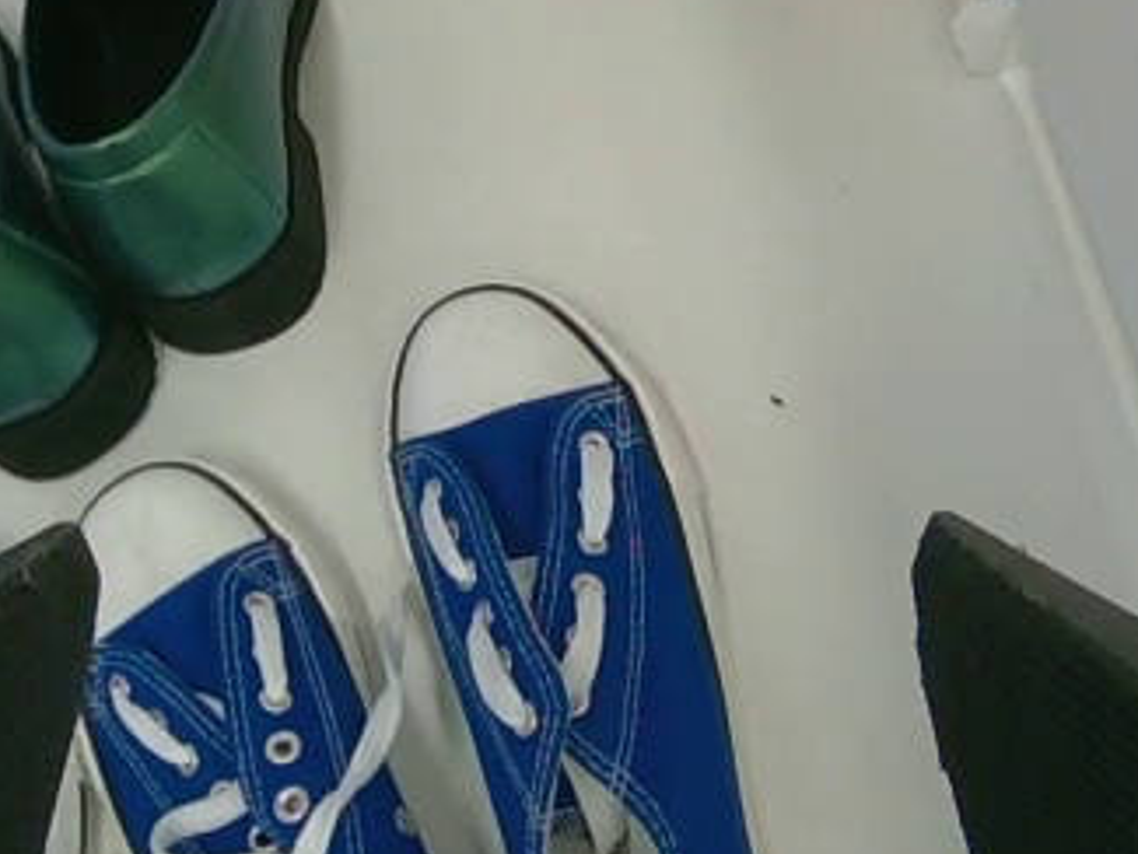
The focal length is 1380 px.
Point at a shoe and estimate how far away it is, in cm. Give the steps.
Position in the image: (547, 509)
Edges: (473, 743), (716, 676)
Size in the image = sqrt((716 - 473)^2 + (743 - 676)^2) = 252 px
Real size: about 7.0 cm
Depth = focal length * real size / size in the image = 1380 * 7.0 / 252 = 38.3 cm
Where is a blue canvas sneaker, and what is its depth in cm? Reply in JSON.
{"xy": [236, 736], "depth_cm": 37.1}
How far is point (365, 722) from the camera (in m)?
0.39
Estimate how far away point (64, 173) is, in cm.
42.3
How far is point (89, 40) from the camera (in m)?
0.50
